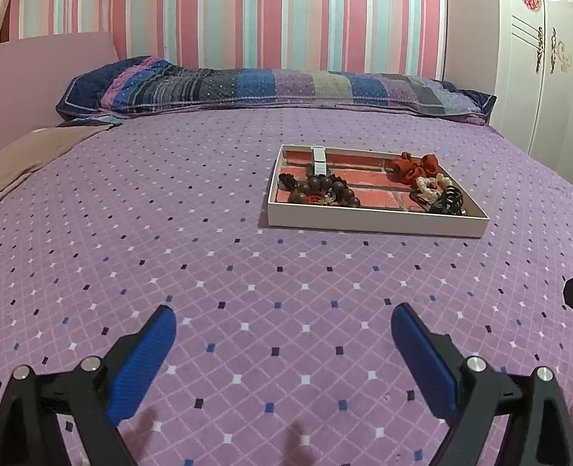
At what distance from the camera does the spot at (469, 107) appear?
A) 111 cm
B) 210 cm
A
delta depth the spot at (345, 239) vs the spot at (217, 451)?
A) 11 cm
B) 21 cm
B
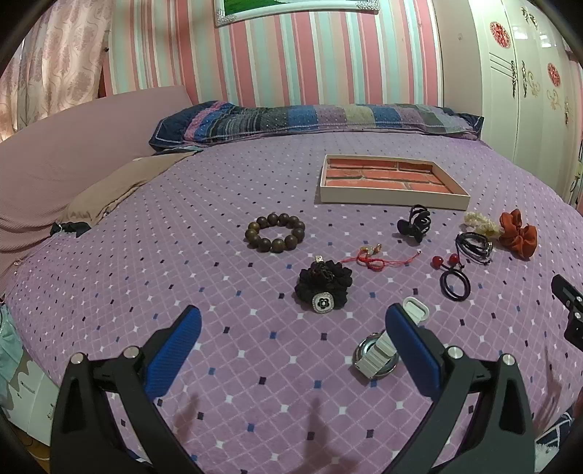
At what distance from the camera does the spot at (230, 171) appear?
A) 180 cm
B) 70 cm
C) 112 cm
B
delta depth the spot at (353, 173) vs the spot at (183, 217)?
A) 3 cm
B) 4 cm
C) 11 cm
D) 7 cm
C
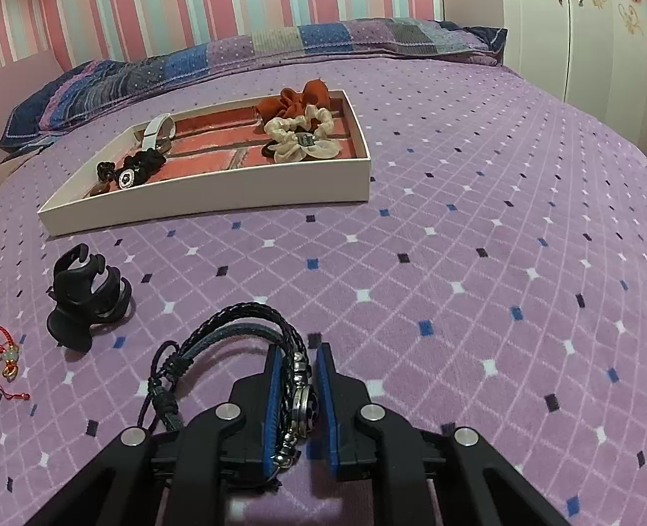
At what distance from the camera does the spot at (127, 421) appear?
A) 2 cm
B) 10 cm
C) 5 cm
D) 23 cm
B
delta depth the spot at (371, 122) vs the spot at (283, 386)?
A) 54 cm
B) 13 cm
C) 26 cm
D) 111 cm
C
